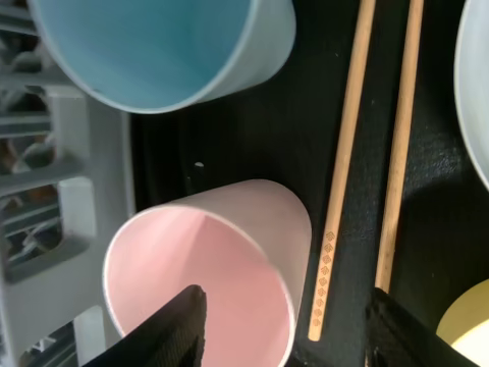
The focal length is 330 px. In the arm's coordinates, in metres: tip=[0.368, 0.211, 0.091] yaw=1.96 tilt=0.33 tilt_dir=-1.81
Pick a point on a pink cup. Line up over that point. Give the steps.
Pink cup: pixel (250, 222)
Spot straight below the gripper: (294, 279)
Error right in the picture ≈ -0.017 m
Error up in the picture ≈ 0.017 m
Picture right, in the arm's axes = (cos(yaw), sin(yaw)) = (cos(1.96), sin(1.96)) = (-0.379, 0.925)
Picture up, in the arm's axes = (-sin(yaw), cos(yaw)) = (-0.925, -0.379)
Move = error right × picture right + error up × picture up = -0.017 × (-0.379, 0.925) + 0.017 × (-0.925, -0.379) = (-0.009, -0.022) m
New position = tip + move = (0.368, 0.211) + (-0.009, -0.022) = (0.359, 0.189) m
Length of the move = √((-0.009)² + (-0.022)²) = 0.024 m
Lined up before moving (within 0.02 m)? 0.024 ≥ 0.02, so no
